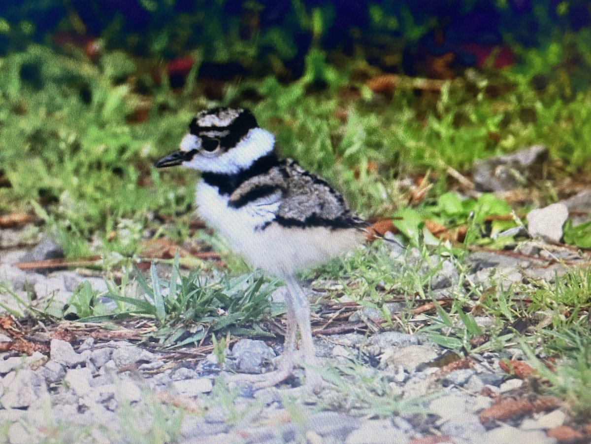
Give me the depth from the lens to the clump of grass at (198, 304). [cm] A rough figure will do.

32 cm.

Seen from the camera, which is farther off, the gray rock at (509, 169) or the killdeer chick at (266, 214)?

The gray rock.

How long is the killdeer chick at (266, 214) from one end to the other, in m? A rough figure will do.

0.08 m.

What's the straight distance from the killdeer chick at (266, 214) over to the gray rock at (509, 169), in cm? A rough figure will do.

15 cm.

